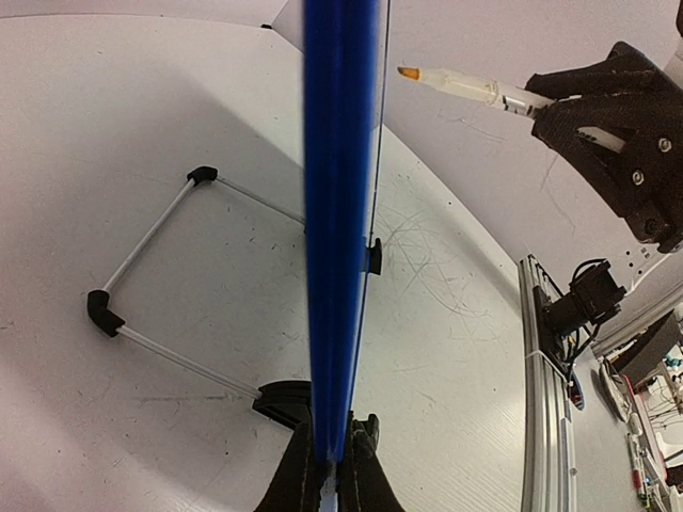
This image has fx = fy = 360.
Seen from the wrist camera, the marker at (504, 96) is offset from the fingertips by 6.3cm right.
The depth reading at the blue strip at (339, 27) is 2.8cm.
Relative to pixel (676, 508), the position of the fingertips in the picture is higher.
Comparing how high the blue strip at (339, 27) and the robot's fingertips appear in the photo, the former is higher.
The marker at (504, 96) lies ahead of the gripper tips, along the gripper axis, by 6.7cm.
